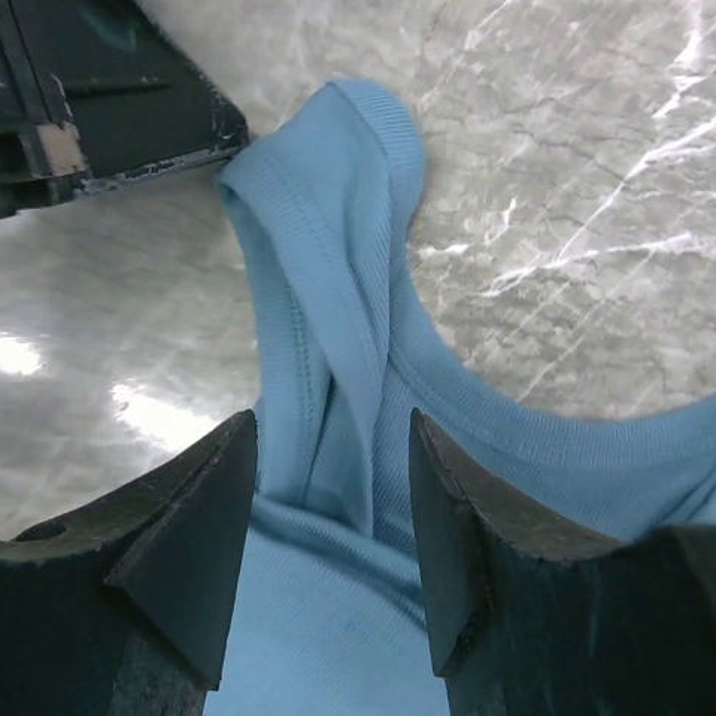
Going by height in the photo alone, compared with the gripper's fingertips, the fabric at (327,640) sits lower.
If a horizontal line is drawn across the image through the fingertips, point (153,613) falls below it.
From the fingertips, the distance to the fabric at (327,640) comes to 10 centimeters.
